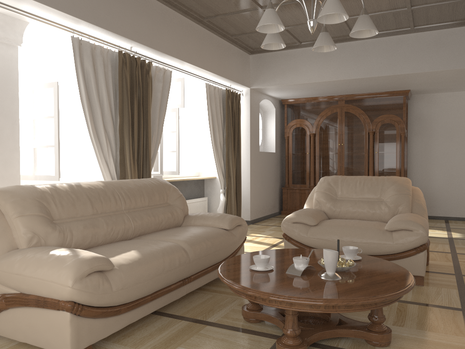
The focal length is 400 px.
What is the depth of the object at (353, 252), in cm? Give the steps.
Endpoints: (342, 251), (362, 251)
Physical size ≈ 12.9 cm
Size in the image = 362 - 342 = 20 px
Depth = focal length × physical size / size in the image = 400 × 12.9 / 20 = 258.0 cm
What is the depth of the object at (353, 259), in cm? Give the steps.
Endpoints: (339, 257), (361, 258)
Physical size ≈ 15.0 cm
Size in the image = √((361 - 339)² + (258 - 257)²) = 22 px
Depth = focal length × physical size / size in the image = 400 × 15.0 / 22 = 272.7 cm
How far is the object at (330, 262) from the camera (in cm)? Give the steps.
Endpoints: (332, 249), (329, 280)
Physical size ≈ 17.4 cm
Size in the image = √((332 - 329)² + (280 - 249)²) = 31 px
Depth = focal length × physical size / size in the image = 400 × 17.4 / 31 = 224.5 cm
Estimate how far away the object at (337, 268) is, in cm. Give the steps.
Endpoints: (318, 263), (356, 264)
Physical size ≈ 23.2 cm
Size in the image = √((356 - 318)² + (264 - 263)²) = 38 px
Depth = focal length × physical size / size in the image = 400 × 23.2 / 38 = 244.2 cm
